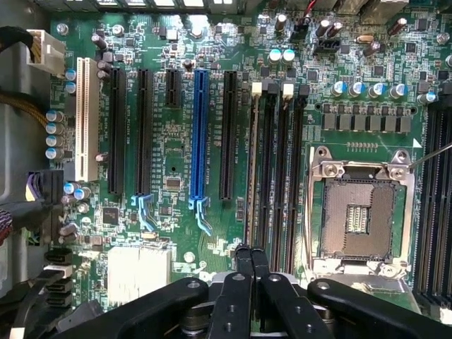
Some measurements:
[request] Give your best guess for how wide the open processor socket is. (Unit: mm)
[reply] 77
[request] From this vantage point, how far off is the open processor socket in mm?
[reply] 200
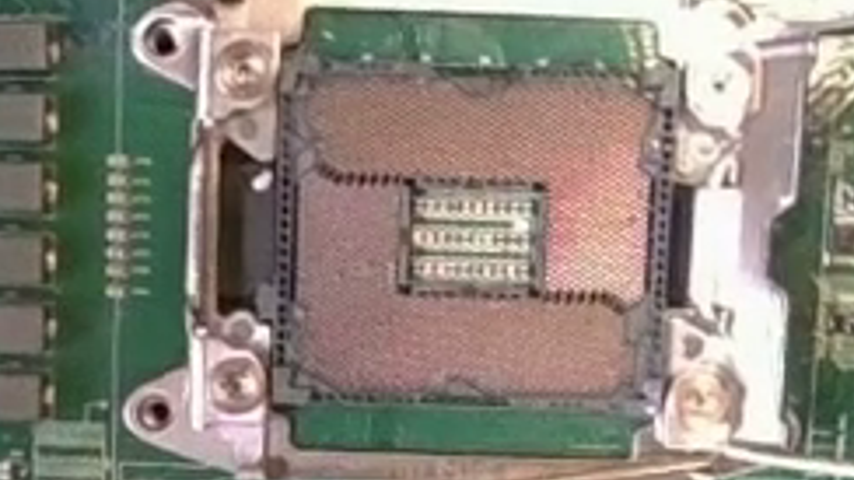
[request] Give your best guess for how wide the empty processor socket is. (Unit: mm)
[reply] 56
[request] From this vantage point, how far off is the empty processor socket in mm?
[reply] 209
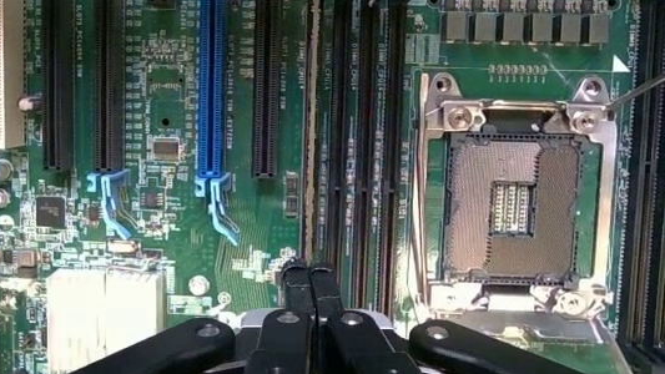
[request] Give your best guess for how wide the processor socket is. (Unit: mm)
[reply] 77
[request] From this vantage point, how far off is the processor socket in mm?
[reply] 189
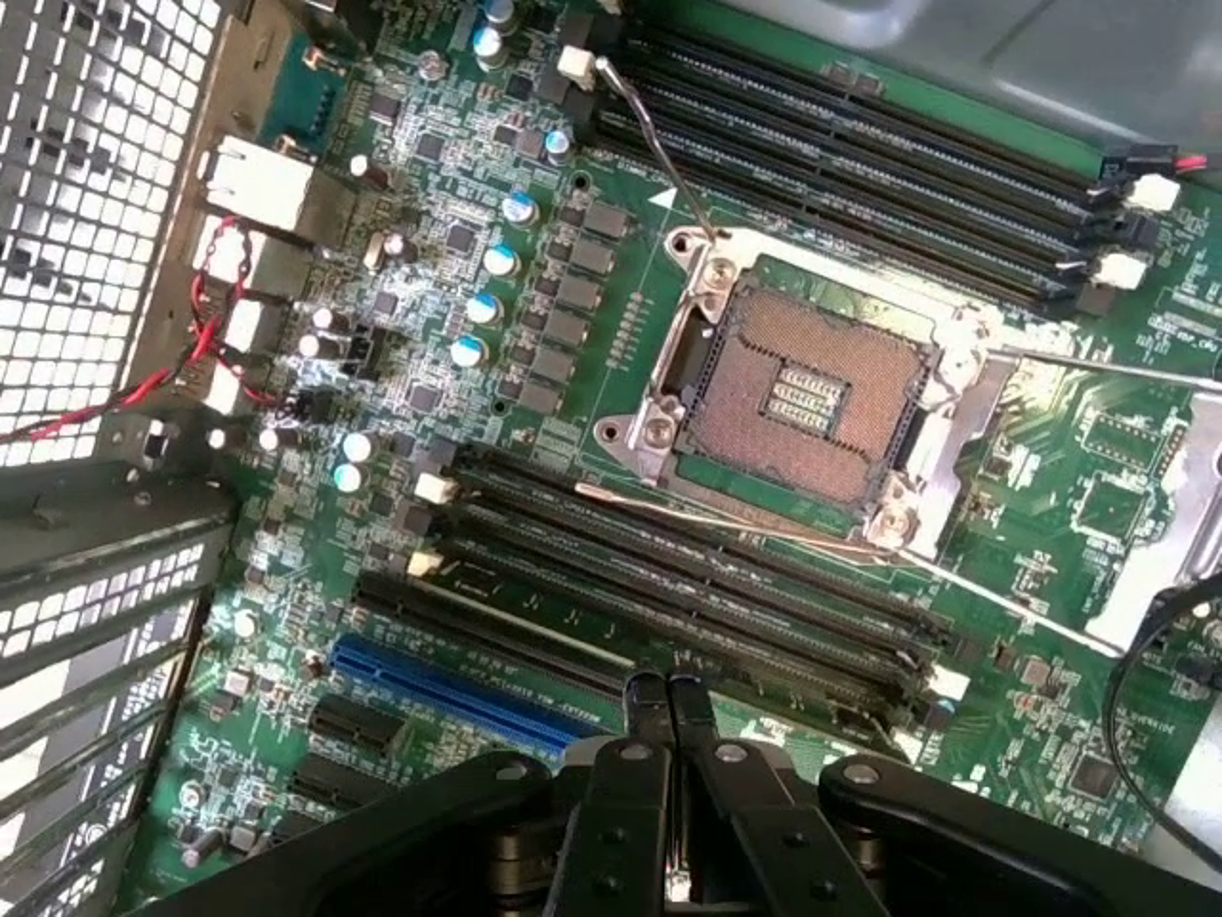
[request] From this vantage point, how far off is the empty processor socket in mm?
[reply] 211
